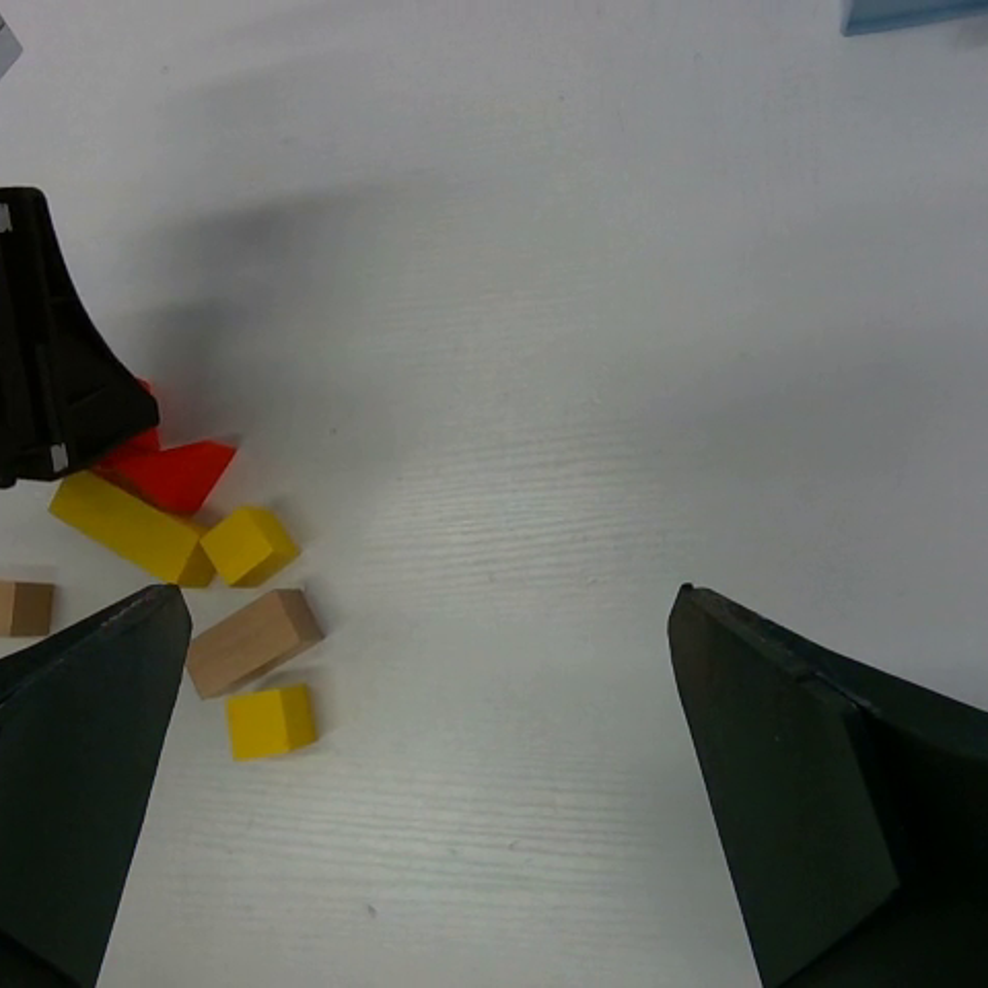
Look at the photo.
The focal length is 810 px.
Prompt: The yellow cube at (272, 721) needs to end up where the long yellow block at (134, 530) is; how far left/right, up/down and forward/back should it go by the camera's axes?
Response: 64mm left, 72mm up, 29mm forward

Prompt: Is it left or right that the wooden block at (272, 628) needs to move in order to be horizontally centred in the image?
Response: Right

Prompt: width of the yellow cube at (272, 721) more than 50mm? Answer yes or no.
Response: No

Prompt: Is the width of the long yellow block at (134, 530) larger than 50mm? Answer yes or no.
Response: No

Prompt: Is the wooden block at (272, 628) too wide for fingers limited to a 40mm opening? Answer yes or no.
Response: No

